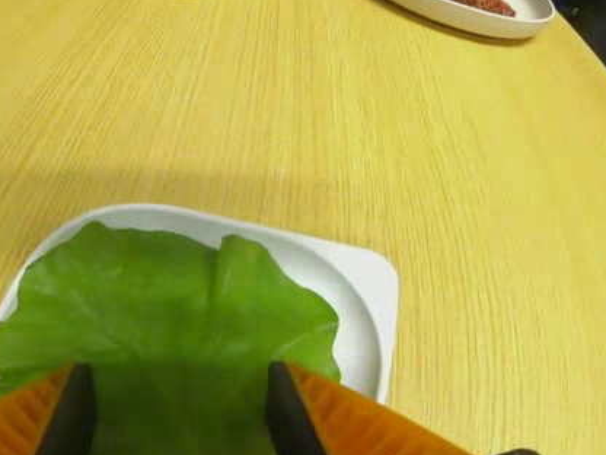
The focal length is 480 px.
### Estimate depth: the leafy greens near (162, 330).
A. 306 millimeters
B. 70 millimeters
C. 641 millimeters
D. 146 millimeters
D. 146 millimeters

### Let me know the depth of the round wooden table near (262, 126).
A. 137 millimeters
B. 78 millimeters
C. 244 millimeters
C. 244 millimeters

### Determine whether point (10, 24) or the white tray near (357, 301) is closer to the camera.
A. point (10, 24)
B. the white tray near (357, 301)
B. the white tray near (357, 301)

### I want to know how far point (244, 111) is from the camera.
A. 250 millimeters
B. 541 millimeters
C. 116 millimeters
A. 250 millimeters

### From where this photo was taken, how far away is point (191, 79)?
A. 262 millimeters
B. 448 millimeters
A. 262 millimeters

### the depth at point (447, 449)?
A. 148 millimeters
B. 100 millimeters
B. 100 millimeters

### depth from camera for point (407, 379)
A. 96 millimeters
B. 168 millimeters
B. 168 millimeters

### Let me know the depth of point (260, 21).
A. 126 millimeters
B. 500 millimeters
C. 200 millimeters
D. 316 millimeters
D. 316 millimeters

